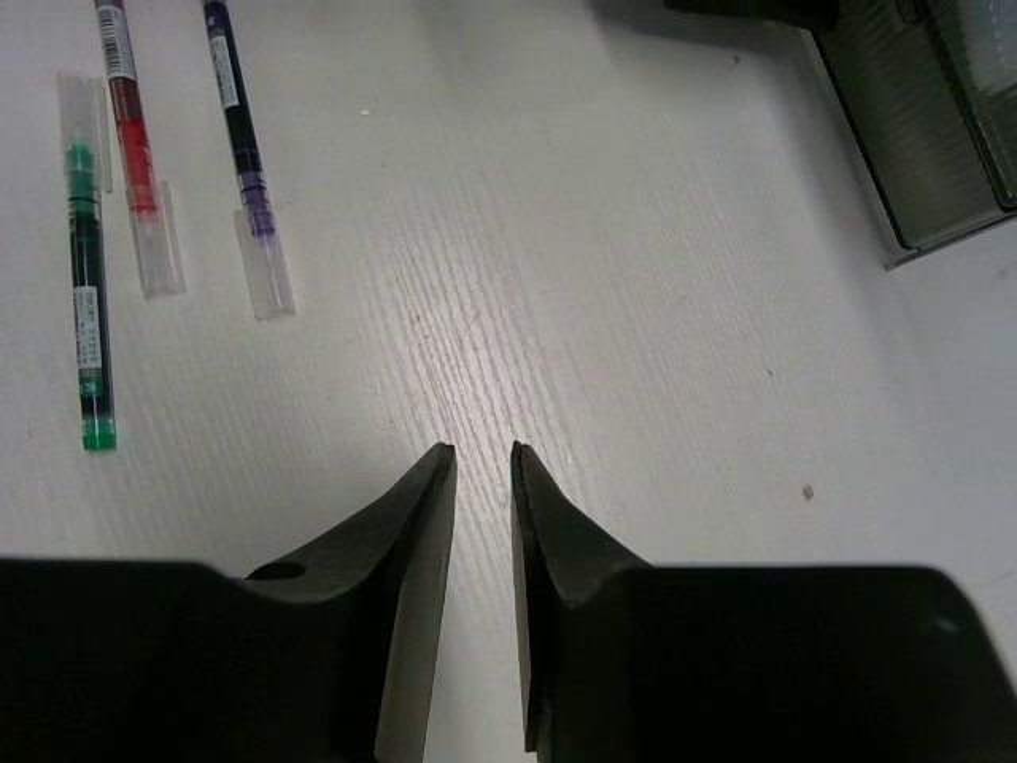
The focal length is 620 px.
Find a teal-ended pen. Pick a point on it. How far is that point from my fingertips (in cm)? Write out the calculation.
Where the fingertips would meet: at (482, 460), depth ≈ 14.9 cm
Teal-ended pen: at (83, 99), depth ≈ 23.5 cm
Forward = object depth - fingertip depth = 23.5 - 14.9 = 8.6 cm
Right of the fingertips ≈ -15.7 cm
Down from the fingertips ≈ -12.8 cm
Straight-line distance = √(forward² + right² + down²) = √(8.6² + (-15.7)² + (-12.8)²) = 22.0 cm
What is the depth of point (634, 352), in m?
0.27
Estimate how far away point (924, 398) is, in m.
0.29
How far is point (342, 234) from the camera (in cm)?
25.1
